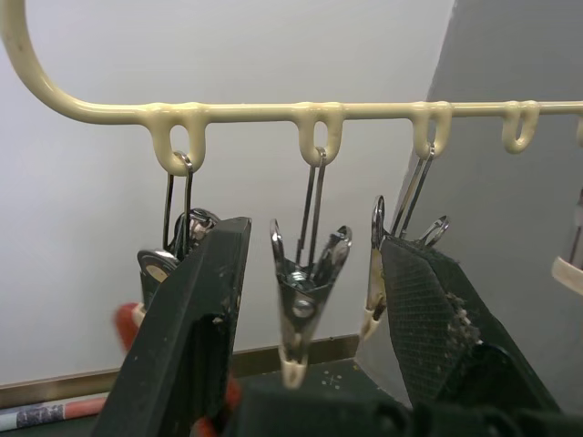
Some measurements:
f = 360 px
### Tell me how much more distant the surface at (202, 116) is than the surface at (196, 312). In cm, please. A rough figure will do. Spell it out.
seven centimetres

### Tell me how much more distant the surface at (158, 76) is than the surface at (456, 391). In cm, please. A rough figure will do. Spell it out.
forty-nine centimetres

### Tell me how much more distant the surface at (122, 114) is than the surface at (241, 271). In cm, please. A rough figure will do. Spell it out.
five centimetres

### From where this photo was taken, how far away is the surface at (474, 361)? In cm, please. A rough figure will do. Spell it out.
six centimetres

### The surface at (196, 312) to the surface at (202, 116), how far? In cm, please. A rough figure will do. Spell it out.
nine centimetres

### The surface at (158, 76) to the surface at (241, 271), how far? In cm, please. A rough figure will do. Spell it out.
fifty-seven centimetres

### Length of the straight line joining the surface at (474, 361) and the surface at (122, 114)? In cm, please. A rough figure will do. Spell it out.
twelve centimetres

